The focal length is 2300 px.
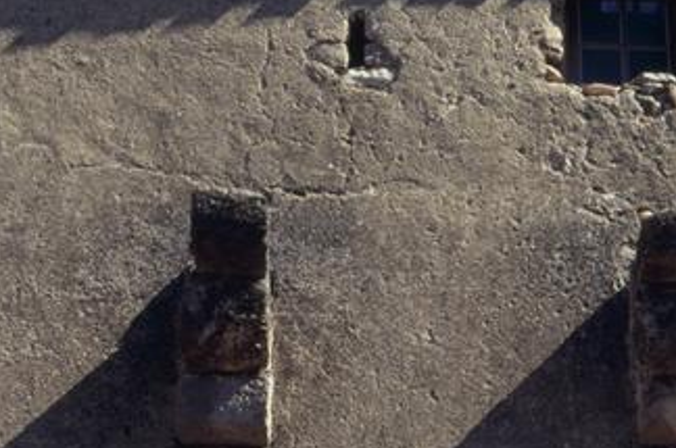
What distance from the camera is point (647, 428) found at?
22.5 ft

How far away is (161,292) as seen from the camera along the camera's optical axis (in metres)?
7.18

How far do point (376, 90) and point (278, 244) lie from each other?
2.17 feet

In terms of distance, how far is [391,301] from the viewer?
7.18m

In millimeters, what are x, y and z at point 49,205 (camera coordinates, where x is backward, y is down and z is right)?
(-7325, -58, -908)

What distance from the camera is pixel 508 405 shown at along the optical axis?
7.01 m

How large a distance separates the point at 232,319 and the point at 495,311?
0.87 m

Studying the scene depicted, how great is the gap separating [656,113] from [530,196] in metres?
0.53

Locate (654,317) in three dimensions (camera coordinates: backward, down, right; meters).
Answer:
(-6.80, 0.28, 0.94)

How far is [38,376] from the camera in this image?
23.1ft

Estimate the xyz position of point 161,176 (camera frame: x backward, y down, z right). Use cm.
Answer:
(-740, -15, -56)

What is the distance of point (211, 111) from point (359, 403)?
3.75 feet

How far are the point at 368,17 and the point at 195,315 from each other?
142 cm

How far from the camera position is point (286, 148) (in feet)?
24.5

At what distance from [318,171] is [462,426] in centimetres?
100

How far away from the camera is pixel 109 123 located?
7481mm

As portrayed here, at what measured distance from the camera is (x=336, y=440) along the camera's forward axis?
6.95 m

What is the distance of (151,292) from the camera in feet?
23.6
